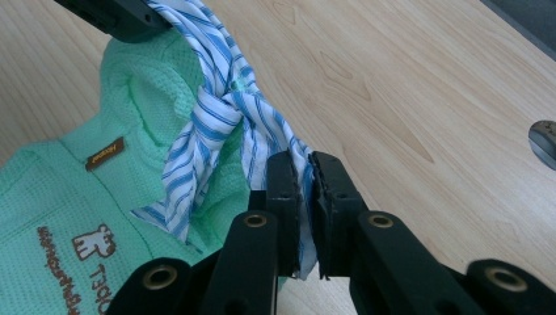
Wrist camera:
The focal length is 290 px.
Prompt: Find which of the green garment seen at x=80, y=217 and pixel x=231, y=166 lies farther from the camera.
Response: The green garment seen at x=80, y=217

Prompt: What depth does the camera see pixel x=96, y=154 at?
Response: ~7.7 inches

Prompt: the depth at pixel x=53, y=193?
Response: ~7.3 inches

